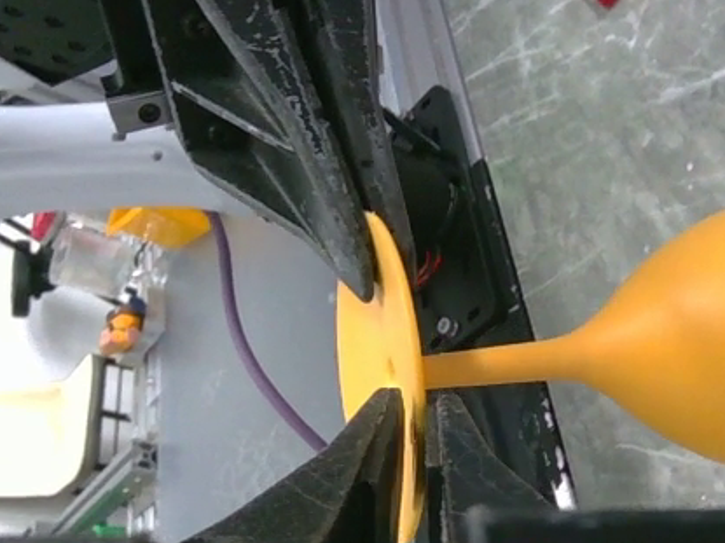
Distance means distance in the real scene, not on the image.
Q: Compute the norm of the vector from point (88, 30) to point (566, 398). Reply in plain English.
A: About 10.6in apart.
Q: For the log: distance between point (217, 376) and point (628, 18)? Reply in plain English.
A: Approximately 19.2in.
Q: What's the distance to point (687, 398) from the camera position? Reply in plain English.
A: 6.6in or so.
Q: So how far away from us is point (217, 376) in this picture? Reply in plain English.
A: Close to 28.9in.
